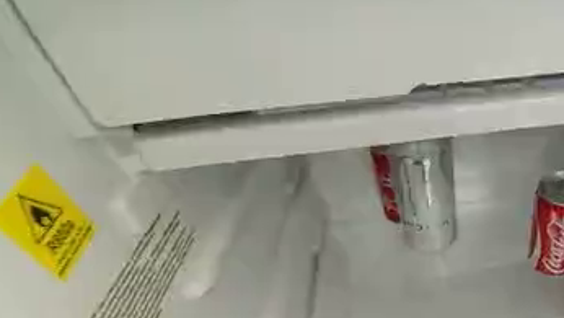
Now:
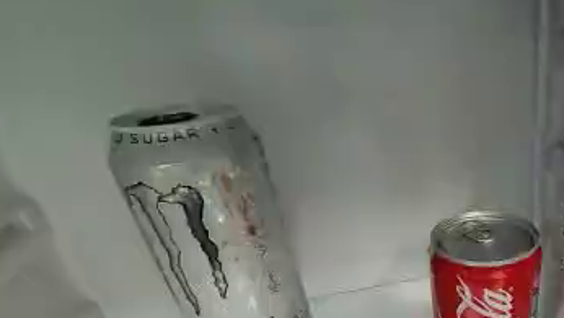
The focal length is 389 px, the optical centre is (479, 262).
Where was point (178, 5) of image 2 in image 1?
hidden
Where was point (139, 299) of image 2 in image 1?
[351, 200]
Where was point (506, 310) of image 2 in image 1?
out of view
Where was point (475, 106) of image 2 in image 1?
hidden
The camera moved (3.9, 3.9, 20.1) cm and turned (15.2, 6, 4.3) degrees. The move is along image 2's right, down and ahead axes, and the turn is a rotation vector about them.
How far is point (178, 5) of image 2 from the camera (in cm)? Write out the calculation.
Match in image 1: hidden, so can't triangulate
Depth by eye ≈ 22.4 cm
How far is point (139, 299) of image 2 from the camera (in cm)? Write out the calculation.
Match in image 1: (351, 200)
Lens distortion: small
With the camera's turn undone = (351, 200) rotated by (-15.2, -6, -4.3) degrees = (304, 315)
Disparity in x = 304 - 139 = 165 px
Pixels from centre = 304 - 479 = -175 px
Depth = (focal length * move right - pixels from centre * move ahead) / disparity = (389 * 3.9 - (-175) * 20.1) / 165 = (1517.1 - (-3517.5)) / 165 = 5034.6 / 165 = 30.5 cm
